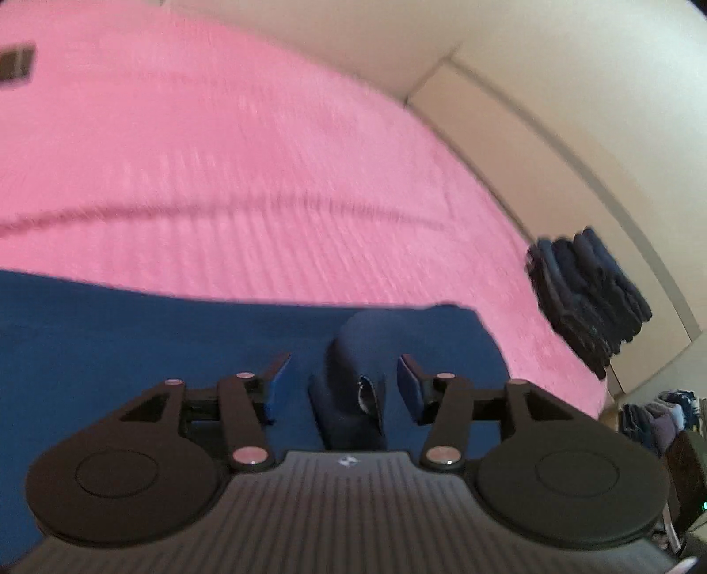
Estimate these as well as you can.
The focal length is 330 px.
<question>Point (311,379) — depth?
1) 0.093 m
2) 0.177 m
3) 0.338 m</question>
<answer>2)</answer>
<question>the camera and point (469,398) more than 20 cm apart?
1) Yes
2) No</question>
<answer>2)</answer>
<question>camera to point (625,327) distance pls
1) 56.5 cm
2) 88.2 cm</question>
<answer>1)</answer>
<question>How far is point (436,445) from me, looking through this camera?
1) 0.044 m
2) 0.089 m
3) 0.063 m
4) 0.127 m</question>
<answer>3)</answer>
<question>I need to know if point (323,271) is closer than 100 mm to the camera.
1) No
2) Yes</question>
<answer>1)</answer>
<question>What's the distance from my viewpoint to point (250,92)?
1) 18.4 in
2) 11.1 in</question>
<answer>1)</answer>
